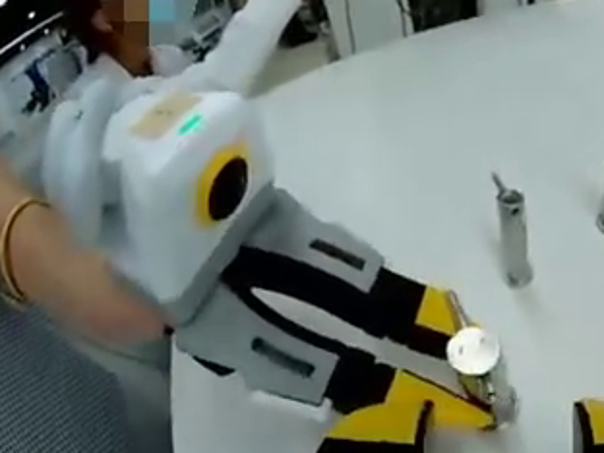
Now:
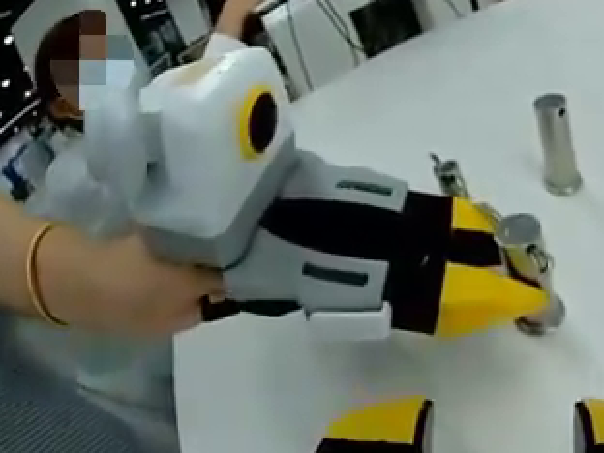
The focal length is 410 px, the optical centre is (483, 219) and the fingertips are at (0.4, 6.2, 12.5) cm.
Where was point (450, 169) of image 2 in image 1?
[515, 201]
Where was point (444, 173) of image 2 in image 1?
[508, 205]
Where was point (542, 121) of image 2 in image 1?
out of view
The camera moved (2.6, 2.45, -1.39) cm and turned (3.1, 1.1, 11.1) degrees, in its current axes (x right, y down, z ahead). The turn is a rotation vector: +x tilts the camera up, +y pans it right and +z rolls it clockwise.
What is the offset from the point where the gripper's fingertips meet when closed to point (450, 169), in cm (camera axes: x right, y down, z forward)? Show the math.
In image 1: (515, 201)
Lens distortion: small
Corrected for the turn = (515, 201) rotated by (-3.1, -1.1, -11.1) degrees = (505, 218)
Shift in x = 505 - 450 = 55 px
Pixels from centre = 505 - 483 = 22 px
Depth = (focal length × move right - pixels from centre × move ahead) / shift = (410 × 2.6 - 22 × (-1.39)) / 55 = (1066 - (-30.58)) / 55 = 1096.58 / 55 = 19.9 cm
Right of the camera = (x - centre x) × depth / focal length = (450 - 483) × 19.9 / 410 = -1.6 cm
Down from the camera = (y - centre y) × depth / focal length = (169 - 219) × 19.9 / 410 = -2.4 cm
From the fingertips = (right, down, depth) - fingertips = (-1.6, -2.4, 19.9) - (0.4, 6.2, 12.5) = (-2.0, -8.6, 7.4) cm
Would closing now pinch that exact spot? no
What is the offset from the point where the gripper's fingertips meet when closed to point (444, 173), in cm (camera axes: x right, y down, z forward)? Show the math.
In image 1: (508, 205)
Lens distortion: small
Corrected for the turn = (508, 205) rotated by (-3.1, -1.1, -11.1) degrees = (499, 223)
Shift in x = 499 - 444 = 55 px
Pixels from centre = 499 - 483 = 16 px
Depth = (focal length × move right - pixels from centre × move ahead) / shift = (410 × 2.6 - 16 × (-1.39)) / 55 = (1066 - (-22.24)) / 55 = 1088.24 / 55 = 19.8 cm
Right of the camera = (x - centre x) × depth / focal length = (444 - 483) × 19.8 / 410 = -1.9 cm
Down from the camera = (y - centre y) × depth / focal length = (173 - 219) × 19.8 / 410 = -2.2 cm
From the fingertips = (right, down, depth) - fingertips = (-1.9, -2.2, 19.8) - (0.4, 6.2, 12.5) = (-2.3, -8.4, 7.3) cm
Would closing now pinch that exact spot? no
